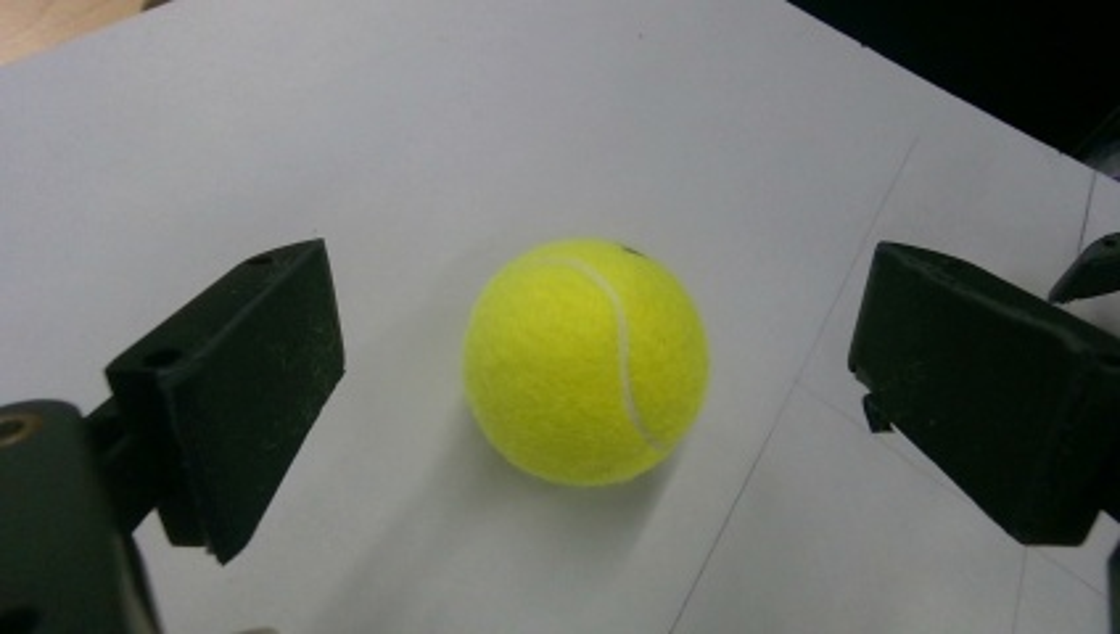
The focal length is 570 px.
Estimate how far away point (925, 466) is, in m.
0.203
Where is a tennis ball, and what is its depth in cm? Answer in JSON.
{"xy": [585, 350], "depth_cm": 12.6}
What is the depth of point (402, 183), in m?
0.219
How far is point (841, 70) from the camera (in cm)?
32.5
